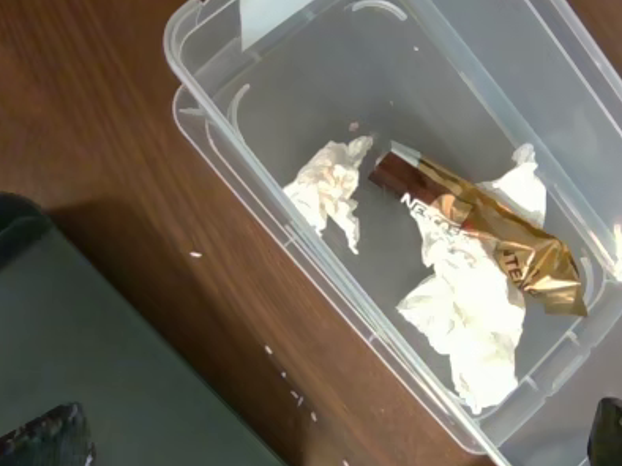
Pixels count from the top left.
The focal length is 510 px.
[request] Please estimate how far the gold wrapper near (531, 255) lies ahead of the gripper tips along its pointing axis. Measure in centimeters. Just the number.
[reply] 22.4
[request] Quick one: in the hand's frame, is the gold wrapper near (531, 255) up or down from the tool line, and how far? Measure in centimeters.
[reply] 7.7 down
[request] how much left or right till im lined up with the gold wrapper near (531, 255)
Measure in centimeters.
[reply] 11.9 right
